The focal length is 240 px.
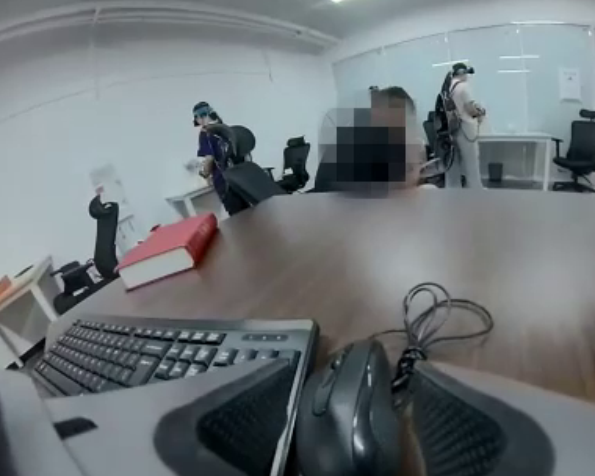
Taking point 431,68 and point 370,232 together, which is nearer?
point 370,232

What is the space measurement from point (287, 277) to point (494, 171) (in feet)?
12.485

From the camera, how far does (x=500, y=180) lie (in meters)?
2.636

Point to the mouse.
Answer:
(348, 442)

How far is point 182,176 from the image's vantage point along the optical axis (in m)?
2.732

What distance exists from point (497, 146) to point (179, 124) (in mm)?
4264

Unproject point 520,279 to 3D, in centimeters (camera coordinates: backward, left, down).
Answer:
(-17.7, -23.1, 4.3)

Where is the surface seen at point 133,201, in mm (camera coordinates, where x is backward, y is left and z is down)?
(-2389, 1762, -393)

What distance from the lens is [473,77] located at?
2.427m

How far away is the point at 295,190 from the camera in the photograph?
3.536 meters

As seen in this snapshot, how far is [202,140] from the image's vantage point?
6.874 ft

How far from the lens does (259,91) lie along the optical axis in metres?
3.349

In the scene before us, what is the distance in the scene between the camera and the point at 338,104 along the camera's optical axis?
4188mm

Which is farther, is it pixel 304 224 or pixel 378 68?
pixel 378 68

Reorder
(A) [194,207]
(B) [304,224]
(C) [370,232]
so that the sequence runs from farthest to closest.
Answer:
(A) [194,207]
(B) [304,224]
(C) [370,232]

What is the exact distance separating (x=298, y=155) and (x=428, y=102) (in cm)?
223.4

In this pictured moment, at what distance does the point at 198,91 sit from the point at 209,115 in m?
1.010

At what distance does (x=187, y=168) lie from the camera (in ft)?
9.061
